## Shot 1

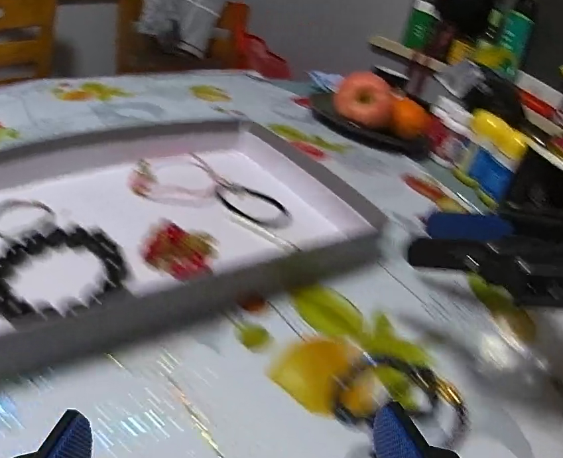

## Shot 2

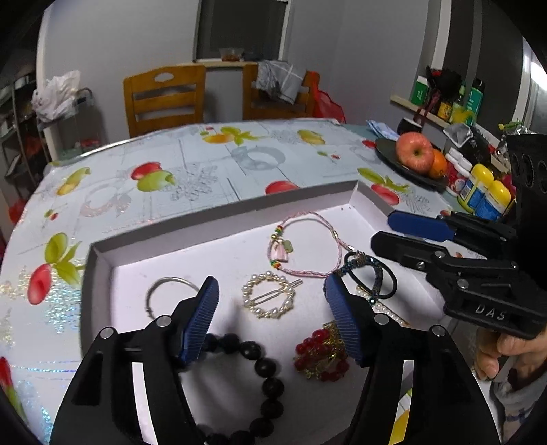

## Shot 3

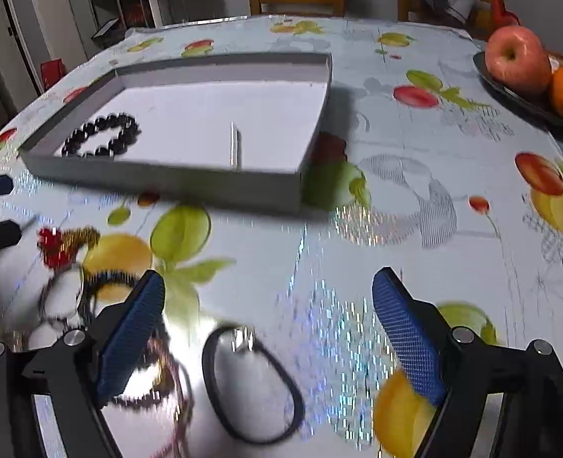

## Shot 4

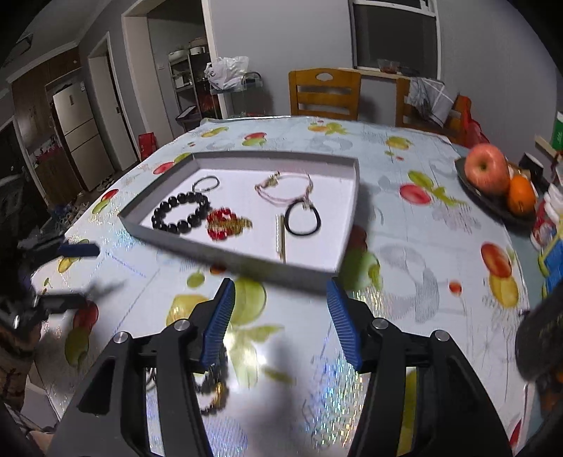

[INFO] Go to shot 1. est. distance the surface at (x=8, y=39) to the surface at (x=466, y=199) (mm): 1249
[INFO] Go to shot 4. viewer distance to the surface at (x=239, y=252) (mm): 174
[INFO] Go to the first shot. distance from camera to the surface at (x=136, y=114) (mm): 470
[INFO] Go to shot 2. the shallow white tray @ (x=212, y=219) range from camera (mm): 179
